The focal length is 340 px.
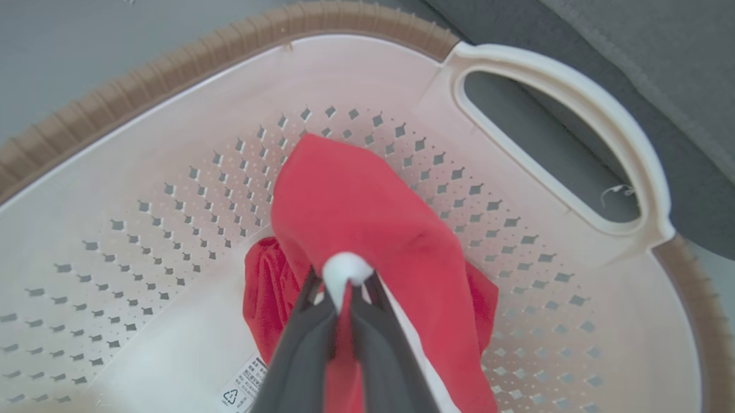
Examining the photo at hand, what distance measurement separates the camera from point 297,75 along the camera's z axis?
0.462 ft

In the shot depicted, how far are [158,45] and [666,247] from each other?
35.4 centimetres

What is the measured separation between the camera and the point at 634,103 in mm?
236

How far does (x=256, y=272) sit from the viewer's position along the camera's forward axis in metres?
0.200

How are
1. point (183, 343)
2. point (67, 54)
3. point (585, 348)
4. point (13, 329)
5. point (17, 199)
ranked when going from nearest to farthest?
1. point (17, 199)
2. point (13, 329)
3. point (585, 348)
4. point (183, 343)
5. point (67, 54)

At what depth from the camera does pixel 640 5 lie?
0.199 m

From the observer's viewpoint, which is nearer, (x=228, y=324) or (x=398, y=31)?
(x=398, y=31)

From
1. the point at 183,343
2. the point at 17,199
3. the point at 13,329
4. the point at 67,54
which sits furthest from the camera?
the point at 67,54

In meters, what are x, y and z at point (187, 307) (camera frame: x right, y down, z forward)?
(-0.111, 0.063, 0.202)

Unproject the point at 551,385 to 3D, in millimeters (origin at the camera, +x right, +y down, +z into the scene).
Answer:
(93, 90, 171)

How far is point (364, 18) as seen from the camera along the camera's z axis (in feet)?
0.434

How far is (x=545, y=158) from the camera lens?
34.6cm

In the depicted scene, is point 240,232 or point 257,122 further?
point 240,232

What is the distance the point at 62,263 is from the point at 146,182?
42 millimetres

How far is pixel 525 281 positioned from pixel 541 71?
0.109m

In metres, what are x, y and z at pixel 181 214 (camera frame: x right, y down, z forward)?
(-0.087, 0.004, 0.155)

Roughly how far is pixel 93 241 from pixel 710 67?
321mm

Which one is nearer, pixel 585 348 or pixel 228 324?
pixel 585 348

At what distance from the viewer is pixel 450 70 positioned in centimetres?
14.2

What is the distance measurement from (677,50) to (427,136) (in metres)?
0.166

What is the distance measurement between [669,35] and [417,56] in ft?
0.551

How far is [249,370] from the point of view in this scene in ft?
0.661

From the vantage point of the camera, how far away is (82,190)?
0.103m
